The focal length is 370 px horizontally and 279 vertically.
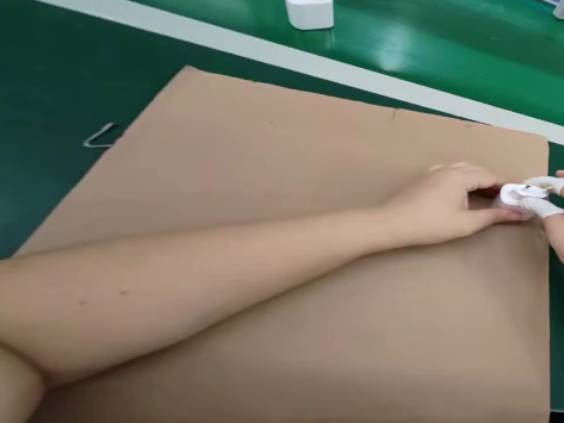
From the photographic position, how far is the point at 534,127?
391 millimetres

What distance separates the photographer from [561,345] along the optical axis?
0.299 m

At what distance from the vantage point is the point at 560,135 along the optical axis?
1.243 feet

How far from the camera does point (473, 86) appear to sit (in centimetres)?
47.0

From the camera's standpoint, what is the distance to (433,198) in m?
0.302

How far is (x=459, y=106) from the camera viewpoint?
1.349ft

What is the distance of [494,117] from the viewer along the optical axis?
0.403 meters

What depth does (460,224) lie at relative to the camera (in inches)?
12.00
